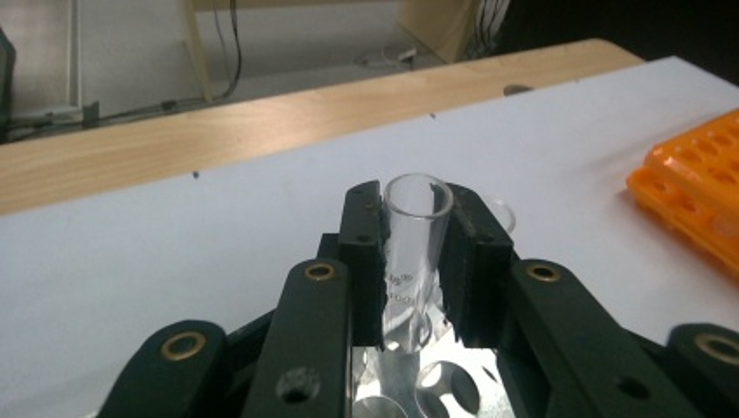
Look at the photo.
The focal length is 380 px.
> Report the depth value at the point at x=321, y=54.
180.7 cm
> Less than 59 cm from the camera: is that where the point at x=621, y=79 is? True or false?
true
> For this photo, is the point at x=617, y=26 or the point at x=471, y=338 closer to the camera?
the point at x=471, y=338
> Who is nearer to the camera, the point at x=53, y=295 or the point at x=501, y=79?
the point at x=53, y=295
> How far into the scene is the point at x=213, y=251, counting from the camera?
21.6 cm
> Compute the norm of the vector from the point at x=617, y=26 to the point at x=321, y=54.
120.4 cm
